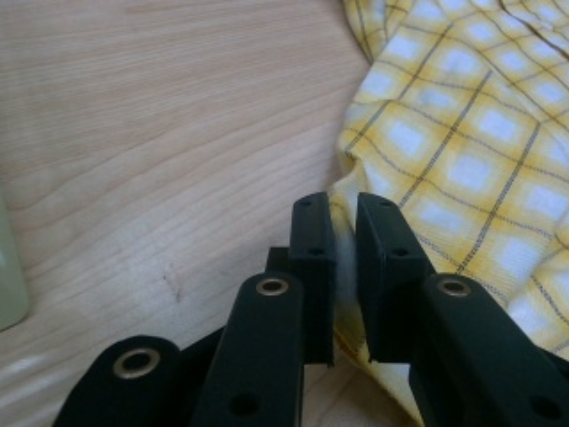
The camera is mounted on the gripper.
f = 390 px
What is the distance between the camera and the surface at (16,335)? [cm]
12.2 cm

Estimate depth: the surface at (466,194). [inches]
6.2 in

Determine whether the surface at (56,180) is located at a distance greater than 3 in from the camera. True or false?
true

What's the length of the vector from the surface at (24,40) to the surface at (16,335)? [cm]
14.7 cm

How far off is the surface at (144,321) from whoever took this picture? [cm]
12.7 cm

